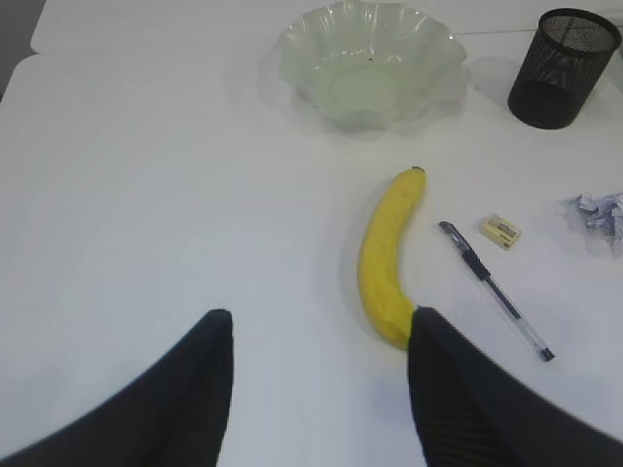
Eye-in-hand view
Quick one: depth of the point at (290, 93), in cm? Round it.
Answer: It's about 58 cm away.
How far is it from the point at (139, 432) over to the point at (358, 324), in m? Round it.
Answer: It's about 0.35 m.
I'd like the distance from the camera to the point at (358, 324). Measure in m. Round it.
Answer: The depth is 0.41 m.
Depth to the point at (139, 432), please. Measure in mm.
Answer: Around 69 mm.
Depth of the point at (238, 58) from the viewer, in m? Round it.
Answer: It's roughly 0.62 m from the lens.
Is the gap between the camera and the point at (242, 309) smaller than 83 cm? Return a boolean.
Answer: True
